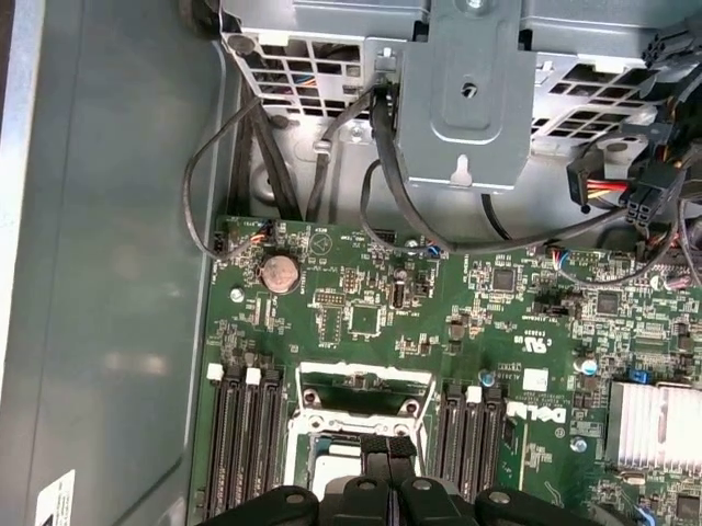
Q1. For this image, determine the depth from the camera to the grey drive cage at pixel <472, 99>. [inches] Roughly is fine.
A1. Around 6 inches.

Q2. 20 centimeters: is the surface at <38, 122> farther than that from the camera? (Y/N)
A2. N

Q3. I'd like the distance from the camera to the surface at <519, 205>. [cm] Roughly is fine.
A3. It's about 25 centimeters away.

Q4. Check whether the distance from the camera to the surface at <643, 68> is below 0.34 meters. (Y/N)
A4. Y

